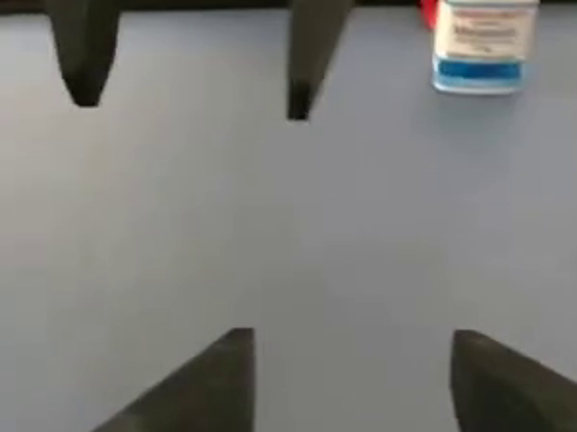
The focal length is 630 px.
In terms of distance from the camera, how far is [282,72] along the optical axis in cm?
39.4

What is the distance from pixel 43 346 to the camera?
0.840 feet

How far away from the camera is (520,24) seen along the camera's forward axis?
32.8 cm

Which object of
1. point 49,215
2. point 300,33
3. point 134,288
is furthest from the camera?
point 49,215

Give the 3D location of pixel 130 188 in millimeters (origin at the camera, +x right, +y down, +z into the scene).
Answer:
(-81, -14, 324)

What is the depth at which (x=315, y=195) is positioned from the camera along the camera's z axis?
0.309 m

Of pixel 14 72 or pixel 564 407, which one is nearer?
pixel 564 407

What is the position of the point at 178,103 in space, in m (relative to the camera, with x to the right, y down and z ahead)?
(-0.065, -0.067, 0.376)

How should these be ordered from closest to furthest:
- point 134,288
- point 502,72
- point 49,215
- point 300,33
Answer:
point 300,33
point 134,288
point 49,215
point 502,72

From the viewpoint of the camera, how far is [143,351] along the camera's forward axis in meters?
0.251

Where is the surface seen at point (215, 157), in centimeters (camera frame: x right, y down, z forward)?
(-3.9, -3.1, 33.7)

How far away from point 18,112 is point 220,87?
0.123 metres

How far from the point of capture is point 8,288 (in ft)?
0.920

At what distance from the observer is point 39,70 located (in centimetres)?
41.5

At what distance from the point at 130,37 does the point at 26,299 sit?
0.747 feet

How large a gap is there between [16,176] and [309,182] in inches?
6.21

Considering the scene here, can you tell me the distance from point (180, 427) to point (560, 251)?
24.4 centimetres

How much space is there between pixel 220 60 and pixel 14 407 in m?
0.251

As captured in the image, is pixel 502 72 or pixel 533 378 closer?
pixel 533 378

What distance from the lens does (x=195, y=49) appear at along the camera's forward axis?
1.378 feet

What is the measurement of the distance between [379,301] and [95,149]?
0.606 feet

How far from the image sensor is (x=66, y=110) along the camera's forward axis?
1.246 ft

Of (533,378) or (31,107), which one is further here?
(31,107)
